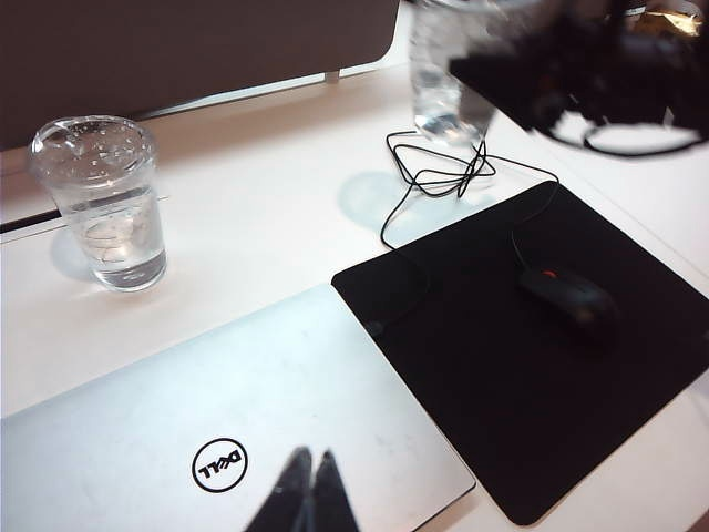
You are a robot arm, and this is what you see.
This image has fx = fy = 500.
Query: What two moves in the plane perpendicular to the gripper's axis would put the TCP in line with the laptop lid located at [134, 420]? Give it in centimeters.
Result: 17cm left, 22cm down
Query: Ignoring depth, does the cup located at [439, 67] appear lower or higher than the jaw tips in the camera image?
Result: higher
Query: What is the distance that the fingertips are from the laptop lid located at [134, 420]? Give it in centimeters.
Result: 35cm
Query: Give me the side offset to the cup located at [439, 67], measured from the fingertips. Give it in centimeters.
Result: 6cm right
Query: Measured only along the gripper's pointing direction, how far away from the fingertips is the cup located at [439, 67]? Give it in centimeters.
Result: 35cm
